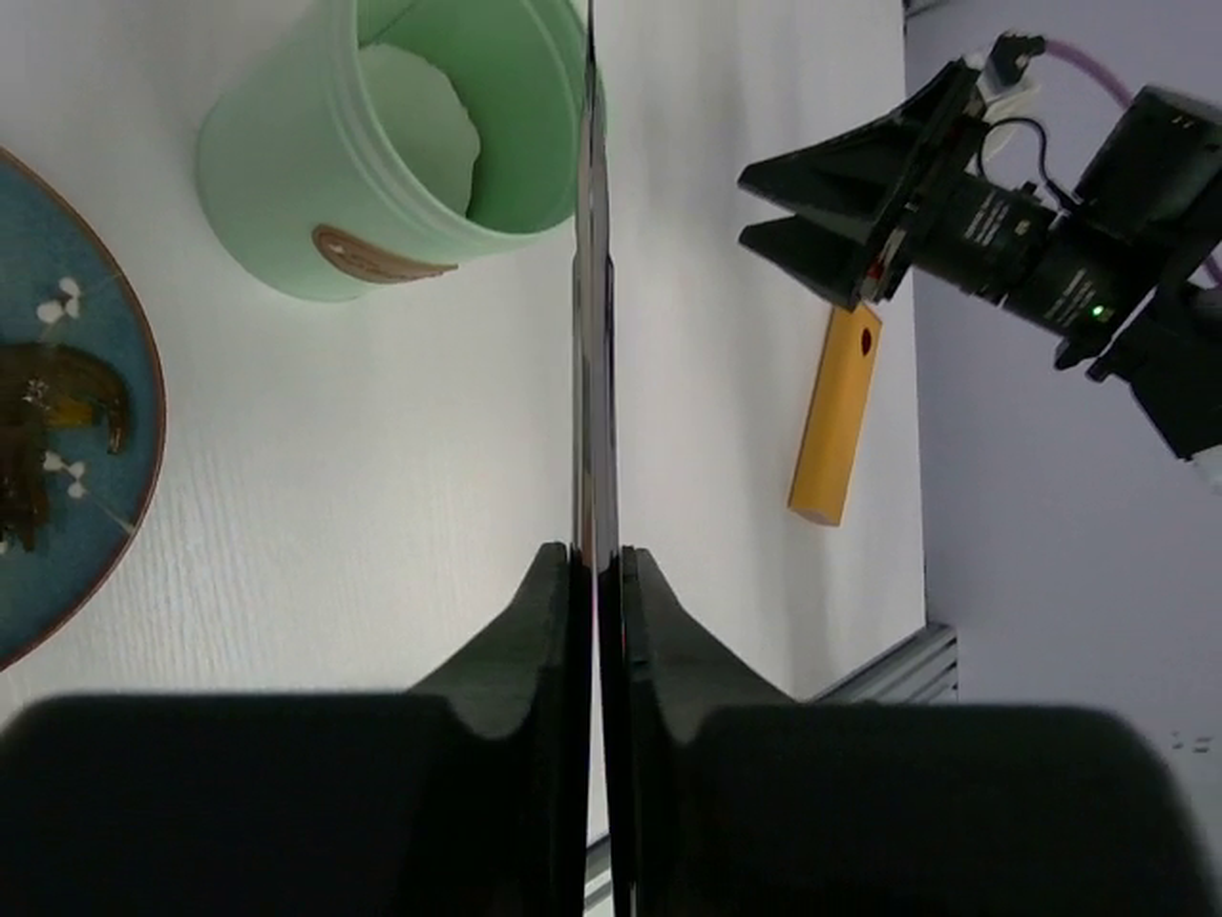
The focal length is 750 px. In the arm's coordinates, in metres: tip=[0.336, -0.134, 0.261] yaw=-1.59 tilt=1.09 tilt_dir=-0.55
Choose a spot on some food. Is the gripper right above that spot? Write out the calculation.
Food: at (58, 386)
Going straight down, the gripper lands at: (212, 504)
Offset right in the picture ~ -0.060 m
Offset up in the picture ~ 0.046 m
Picture right, in the arm's axes = (cos(yaw), sin(yaw)) = (cos(-1.59), sin(-1.59)) = (-0.019, -1.000)
Picture up, in the arm's axes = (-sin(yaw), cos(yaw)) = (1.000, -0.019)
Move = offset right * picture right + offset up * picture up = -0.060 * (-0.019, -1.000) + 0.046 * (1.000, -0.019) = (0.047, 0.059) m
New position = tip + move = (0.336, -0.134) + (0.047, 0.059) = (0.383, -0.075) m
Length of the move = sqrt(0.047**2 + 0.059**2) = 0.075 m
Lined up (within 0.02 m)? 0.075 >= 0.02, so no
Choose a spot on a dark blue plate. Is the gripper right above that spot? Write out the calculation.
Dark blue plate: at (65, 291)
Going straight down, the gripper lands at: (212, 504)
Offset right in the picture ~ -0.059 m
Offset up in the picture ~ 0.082 m
Picture right, in the arm's axes = (cos(yaw), sin(yaw)) = (cos(-1.59), sin(-1.59)) = (-0.019, -1.000)
Picture up, in the arm's axes = (-sin(yaw), cos(yaw)) = (1.000, -0.019)
Move = offset right * picture right + offset up * picture up = -0.059 * (-0.019, -1.000) + 0.082 * (1.000, -0.019) = (0.083, 0.057) m
New position = tip + move = (0.336, -0.134) + (0.083, 0.057) = (0.419, -0.077) m
Length of the move = sqrt(0.083**2 + 0.057**2) = 0.101 m
Lined up (within 0.02 m)? 0.101 >= 0.02, so no
